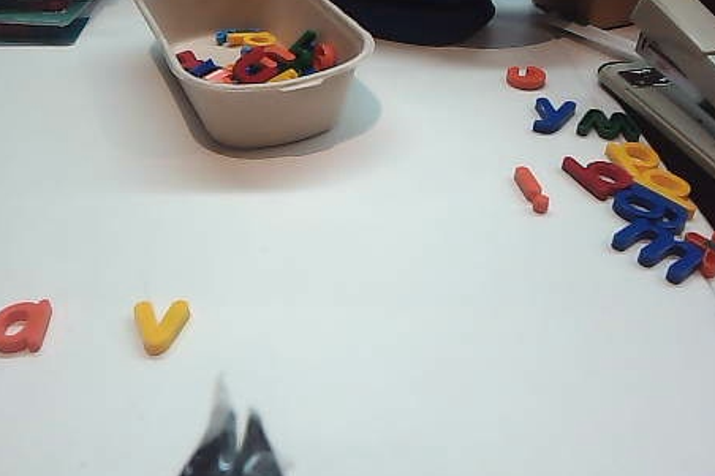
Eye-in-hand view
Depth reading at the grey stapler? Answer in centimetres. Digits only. 39
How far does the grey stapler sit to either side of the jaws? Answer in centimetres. right: 21
